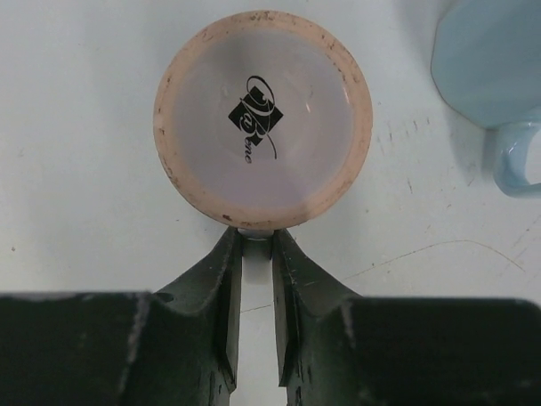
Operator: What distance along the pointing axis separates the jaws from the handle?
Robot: Roughly 4.7 centimetres ahead of the tips.
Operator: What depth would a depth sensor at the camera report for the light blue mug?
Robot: Approximately 15.0 centimetres.
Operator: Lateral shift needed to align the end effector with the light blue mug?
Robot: It's 10.0 centimetres to the right.
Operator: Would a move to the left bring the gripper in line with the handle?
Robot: nope
